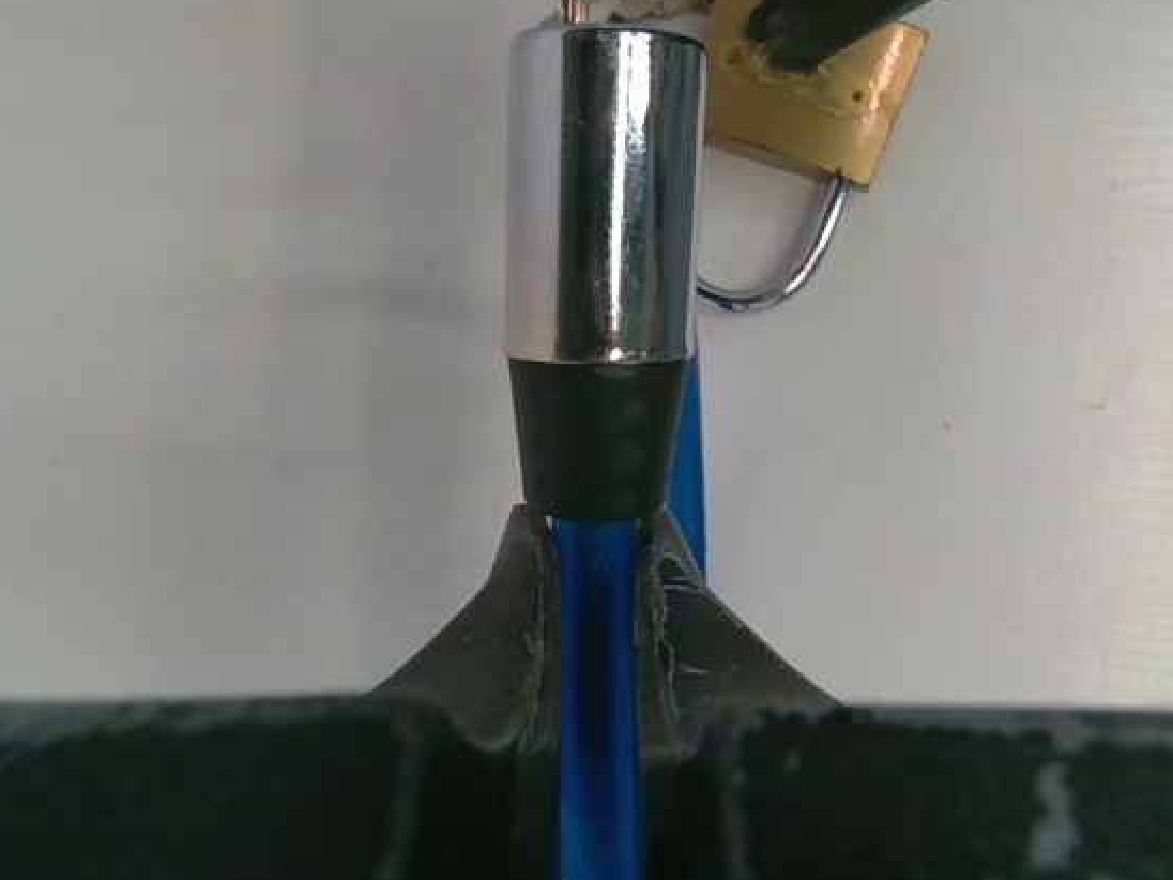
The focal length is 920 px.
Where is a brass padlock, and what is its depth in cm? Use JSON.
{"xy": [803, 120], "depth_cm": 28.0}
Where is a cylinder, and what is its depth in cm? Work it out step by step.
Pixel: (608, 82)
Endpoints: (599, 362), (609, 26)
Span in the image = √((609 - 599)² + (362 - 26)²) = 336 px
Real span ≈ 3.9 cm
Depth = focal length · real span / span in the image = 920 · 3.9 / 336 = 10.7 cm
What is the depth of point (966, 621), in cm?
27.9
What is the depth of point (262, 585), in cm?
33.4
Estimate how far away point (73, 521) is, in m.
0.35
